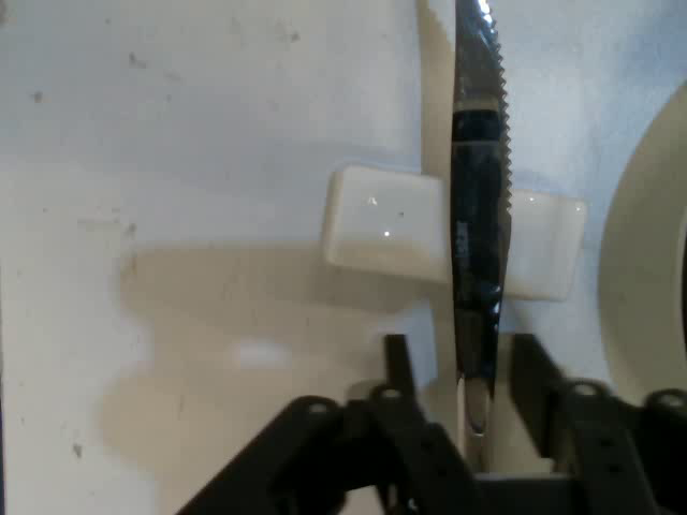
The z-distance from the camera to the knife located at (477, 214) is 18.9 centimeters.
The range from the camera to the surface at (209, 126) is 21.1 centimeters.
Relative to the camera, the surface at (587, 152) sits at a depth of 21.1 centimeters.
